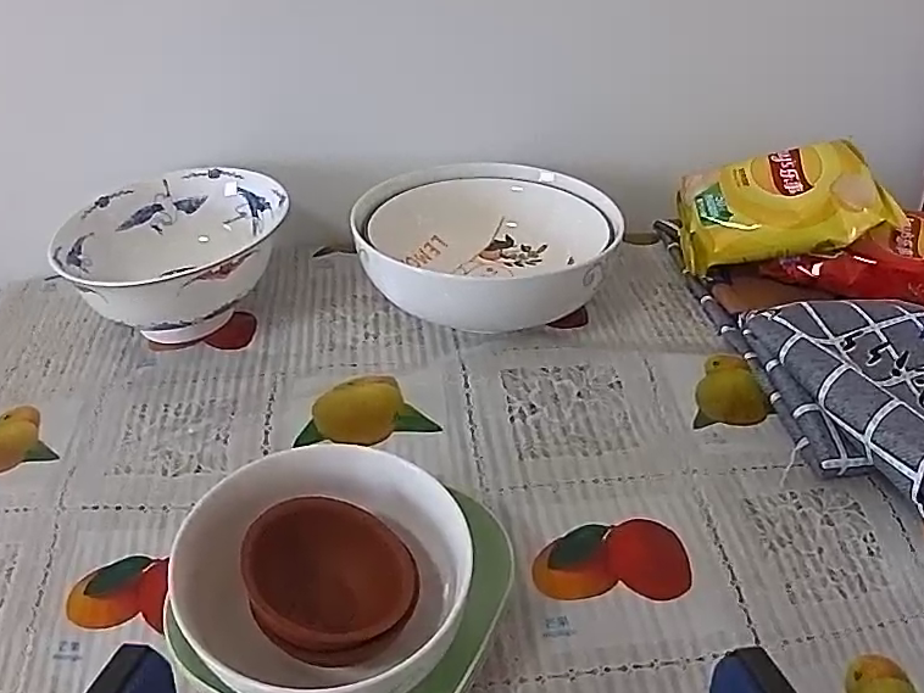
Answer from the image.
Query: If this photo were flipped vertically, which side would the white bowl at (207,593) be on, left or right?
Result: Left.
Query: Were the photo reflected across its horizontal midline, where would the white bowl at (207,593) end up, left or right?
Result: Left.
